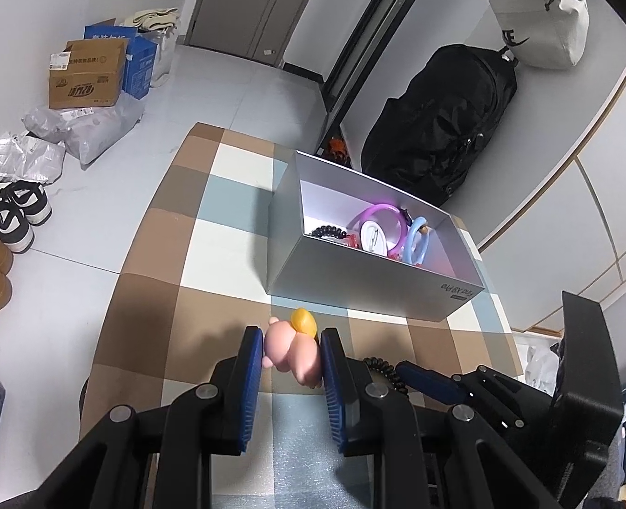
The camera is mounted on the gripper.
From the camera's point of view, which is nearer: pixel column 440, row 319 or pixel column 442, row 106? Pixel column 440, row 319.
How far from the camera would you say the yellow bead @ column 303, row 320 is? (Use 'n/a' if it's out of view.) Approximately 11.4 cm.
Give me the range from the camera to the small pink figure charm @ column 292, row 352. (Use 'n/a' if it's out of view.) Approximately 10.7 cm.
